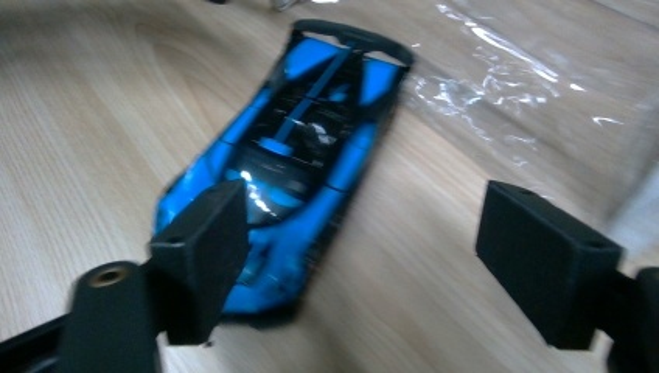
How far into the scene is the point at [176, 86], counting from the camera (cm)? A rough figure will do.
20

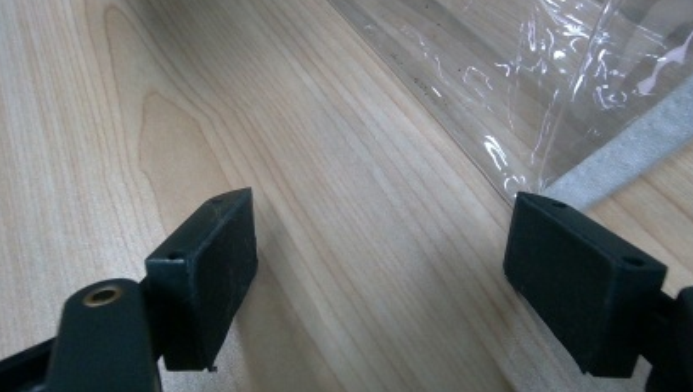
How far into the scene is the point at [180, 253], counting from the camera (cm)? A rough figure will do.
6

